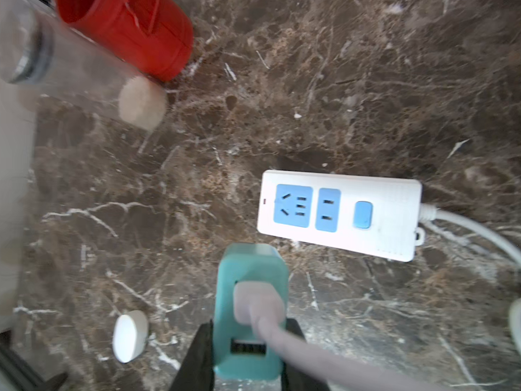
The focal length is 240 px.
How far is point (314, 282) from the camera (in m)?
0.233
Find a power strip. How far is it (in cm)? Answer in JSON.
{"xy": [356, 213], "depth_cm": 19.1}
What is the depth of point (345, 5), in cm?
23.2
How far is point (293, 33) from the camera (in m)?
0.254
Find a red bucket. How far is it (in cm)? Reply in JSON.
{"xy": [135, 21], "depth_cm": 24.4}
